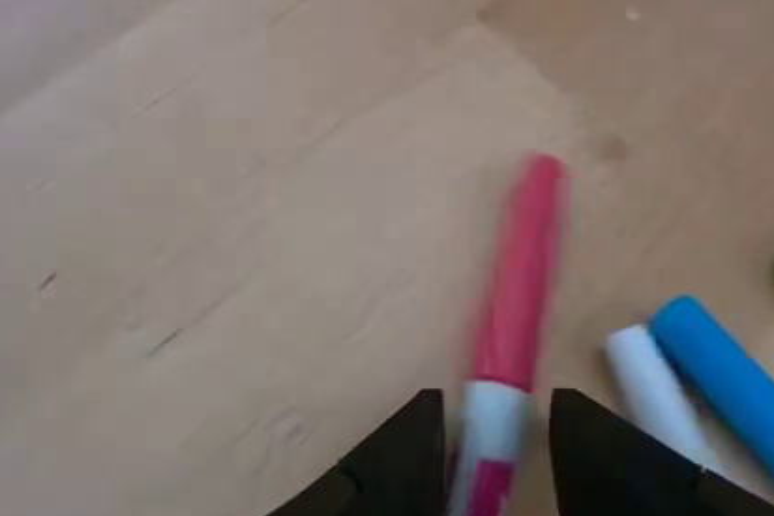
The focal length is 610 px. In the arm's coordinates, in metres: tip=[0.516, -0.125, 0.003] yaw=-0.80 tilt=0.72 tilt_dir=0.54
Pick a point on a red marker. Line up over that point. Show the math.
Red marker: pixel (514, 289)
Where the gripper would land: (477, 417)
Gap right in the picture ~ 0.005 m
Gap up in the picture ~ 0.023 m
Picture right, in the arm's axes = (cos(yaw), sin(yaw)) = (cos(-0.80), sin(-0.80)) = (0.697, -0.717)
Picture up, in the arm's axes = (-sin(yaw), cos(yaw)) = (0.717, 0.697)
Move = gap right * picture right + gap up * picture up = 0.005 * (0.697, -0.717) + 0.023 * (0.717, 0.697) = (0.020, 0.012) m
Goal = tip + move = (0.516, -0.125) + (0.020, 0.012) = (0.536, -0.113) m
Distance to move = sqrt(0.020**2 + 0.012**2) = 0.023 m
Lined up before moving (within 0.02 m)? 0.023 >= 0.02, so no
